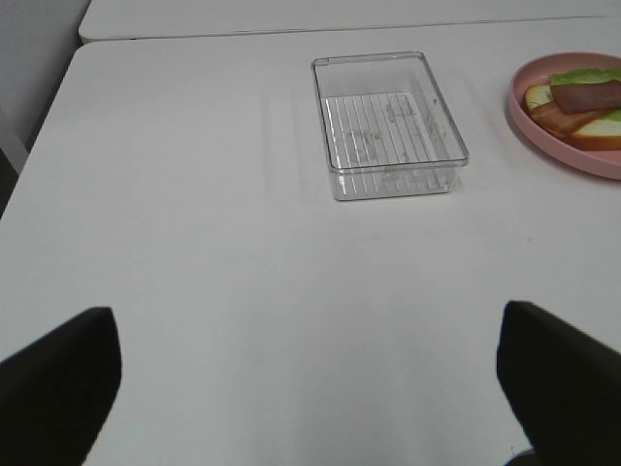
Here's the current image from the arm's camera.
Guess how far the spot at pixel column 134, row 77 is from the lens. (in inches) About 24.7 inches from the camera.
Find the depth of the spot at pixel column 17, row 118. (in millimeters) 561 millimeters or so.
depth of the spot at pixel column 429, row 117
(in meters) About 0.541 meters.
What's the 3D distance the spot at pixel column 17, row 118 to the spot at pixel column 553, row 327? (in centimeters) About 61.6 centimeters apart.
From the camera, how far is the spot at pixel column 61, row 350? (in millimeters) It's roughly 94 millimeters from the lens.
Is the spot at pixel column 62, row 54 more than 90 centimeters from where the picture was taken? nope
